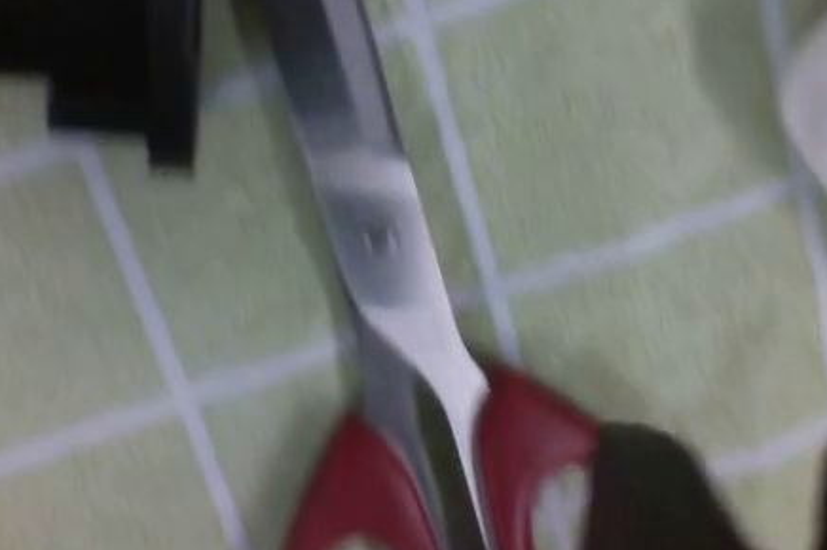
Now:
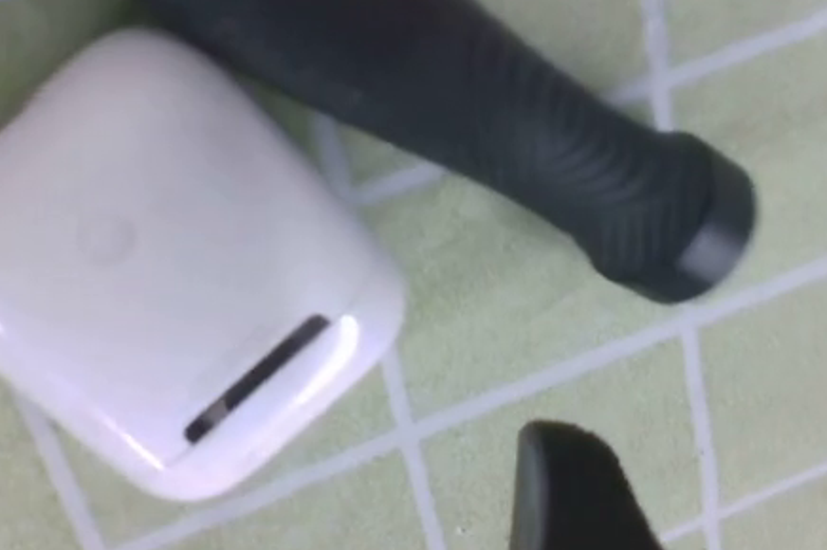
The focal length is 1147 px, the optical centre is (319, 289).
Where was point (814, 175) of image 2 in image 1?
out of view
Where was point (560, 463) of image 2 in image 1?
on the gripper
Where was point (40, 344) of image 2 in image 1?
out of view
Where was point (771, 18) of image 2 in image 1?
out of view
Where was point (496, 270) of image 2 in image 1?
out of view
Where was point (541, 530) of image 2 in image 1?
on the gripper
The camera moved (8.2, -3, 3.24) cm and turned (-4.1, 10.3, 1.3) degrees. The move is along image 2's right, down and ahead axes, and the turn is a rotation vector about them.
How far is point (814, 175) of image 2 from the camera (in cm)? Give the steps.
Match in image 1: out of view, so can't triangulate
Depth by eye ≈ 17.2 cm
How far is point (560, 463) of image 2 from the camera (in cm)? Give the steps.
Match in image 1: it moves with the camera, so can't triangulate
Depth by eye ≈ 10.3 cm
